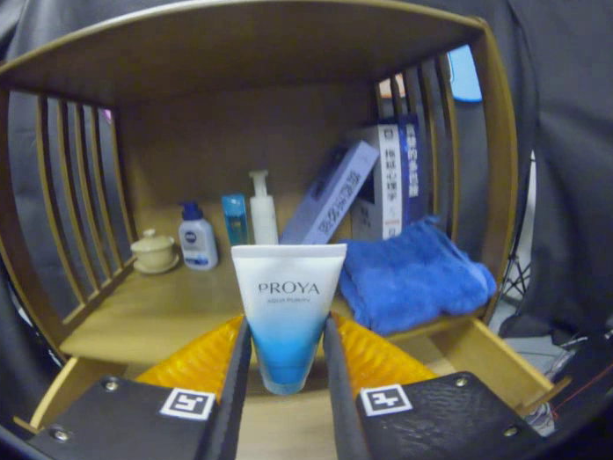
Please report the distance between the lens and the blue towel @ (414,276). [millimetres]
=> 301 millimetres
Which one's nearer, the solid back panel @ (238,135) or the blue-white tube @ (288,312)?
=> the blue-white tube
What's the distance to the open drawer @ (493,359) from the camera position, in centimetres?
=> 25.2 centimetres
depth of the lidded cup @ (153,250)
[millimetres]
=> 444 millimetres
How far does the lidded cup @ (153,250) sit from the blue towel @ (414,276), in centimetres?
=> 40.6 centimetres
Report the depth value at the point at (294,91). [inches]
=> 19.9 inches
